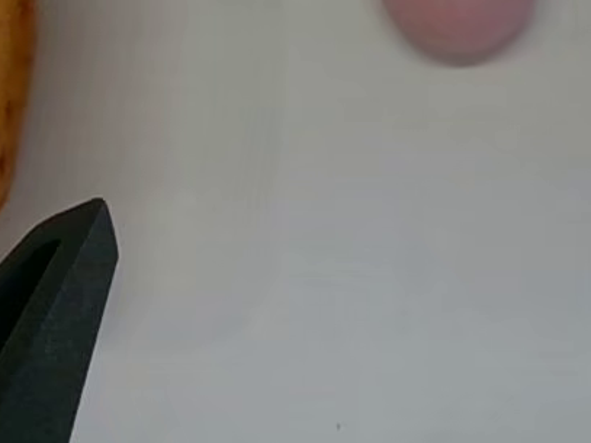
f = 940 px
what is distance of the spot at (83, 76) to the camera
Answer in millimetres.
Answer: 456 millimetres
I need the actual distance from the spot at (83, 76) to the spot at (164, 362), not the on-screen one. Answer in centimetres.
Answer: 14.5 centimetres
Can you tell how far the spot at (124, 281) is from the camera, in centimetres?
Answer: 42.0 centimetres
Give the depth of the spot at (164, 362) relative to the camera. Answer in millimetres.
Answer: 404 millimetres
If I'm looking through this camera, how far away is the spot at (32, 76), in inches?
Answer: 18.2 inches
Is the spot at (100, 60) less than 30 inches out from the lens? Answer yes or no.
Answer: yes
